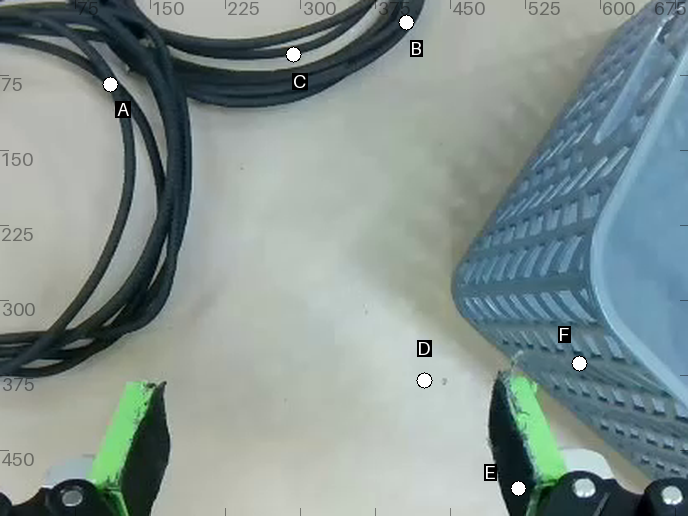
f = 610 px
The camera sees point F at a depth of 199 mm.
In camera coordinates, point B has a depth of 266 mm.
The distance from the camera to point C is 252 mm.
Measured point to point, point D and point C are 153 mm apart.
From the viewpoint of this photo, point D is 264 mm away.
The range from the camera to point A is 227 mm.
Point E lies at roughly 110 mm from the camera.
